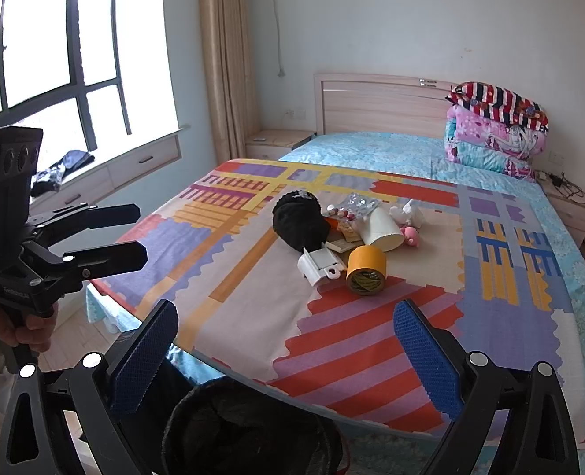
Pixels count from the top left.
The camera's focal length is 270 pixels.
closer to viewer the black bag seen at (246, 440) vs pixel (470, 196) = black bag seen at (246, 440)
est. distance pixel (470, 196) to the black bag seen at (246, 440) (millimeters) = 626
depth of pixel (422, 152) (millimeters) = 1498
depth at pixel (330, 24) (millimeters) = 1590
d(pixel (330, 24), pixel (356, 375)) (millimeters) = 2234
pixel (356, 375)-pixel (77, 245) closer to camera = pixel (356, 375)
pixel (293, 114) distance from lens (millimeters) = 2195
